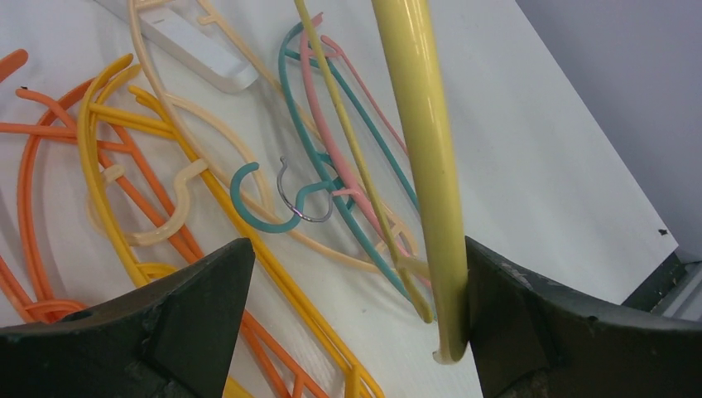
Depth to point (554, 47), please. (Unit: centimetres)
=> 67.1 cm
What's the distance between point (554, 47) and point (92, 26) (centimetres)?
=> 71.8 cm
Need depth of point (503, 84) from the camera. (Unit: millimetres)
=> 539 mm
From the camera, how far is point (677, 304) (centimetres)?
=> 50.3 cm
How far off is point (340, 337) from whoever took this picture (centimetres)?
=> 30.0 cm
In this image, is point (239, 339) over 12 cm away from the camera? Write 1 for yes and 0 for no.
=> 1
